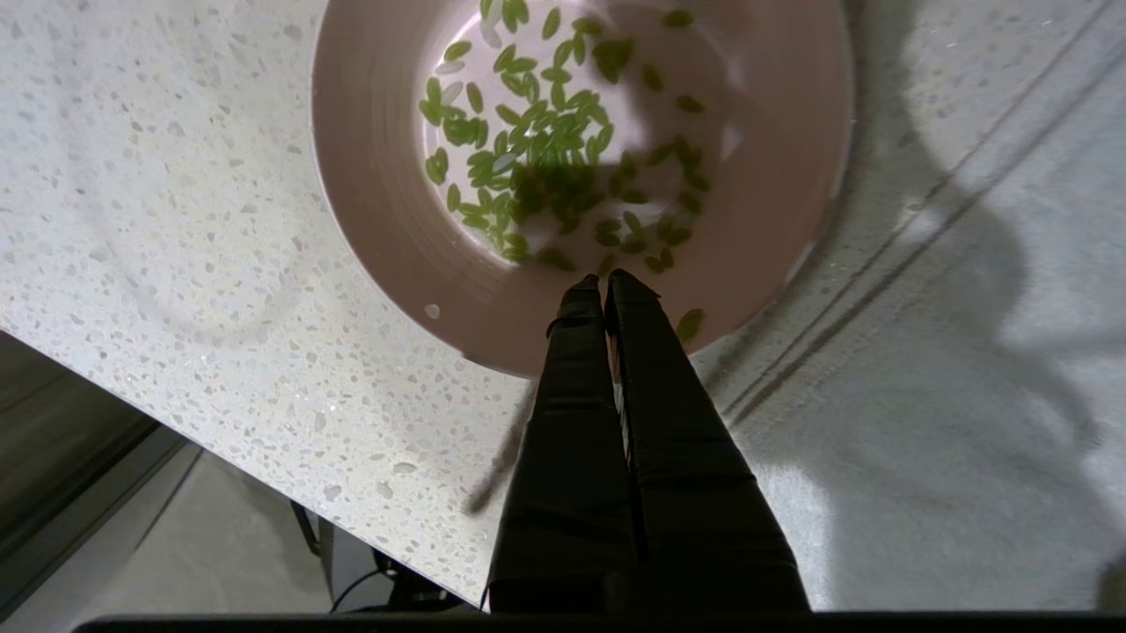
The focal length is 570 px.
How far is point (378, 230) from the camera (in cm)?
14.6
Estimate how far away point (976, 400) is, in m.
0.20
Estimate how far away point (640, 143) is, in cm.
16.7
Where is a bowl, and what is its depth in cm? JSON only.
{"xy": [756, 60], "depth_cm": 14.9}
